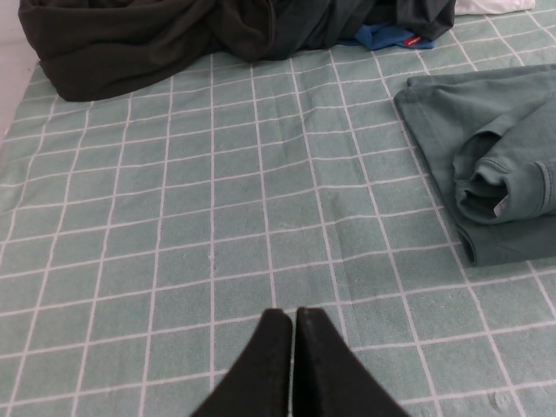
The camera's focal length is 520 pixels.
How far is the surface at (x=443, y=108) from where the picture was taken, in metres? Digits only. 0.515
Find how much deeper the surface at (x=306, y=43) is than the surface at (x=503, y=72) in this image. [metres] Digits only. 0.082
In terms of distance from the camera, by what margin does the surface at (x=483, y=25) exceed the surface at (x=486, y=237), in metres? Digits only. 0.241
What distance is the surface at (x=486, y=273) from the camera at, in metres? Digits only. 0.387
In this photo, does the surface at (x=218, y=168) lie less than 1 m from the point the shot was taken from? Yes
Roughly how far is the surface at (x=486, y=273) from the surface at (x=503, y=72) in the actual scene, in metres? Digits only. 0.258
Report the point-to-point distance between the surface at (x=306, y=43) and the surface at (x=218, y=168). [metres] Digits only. 0.214
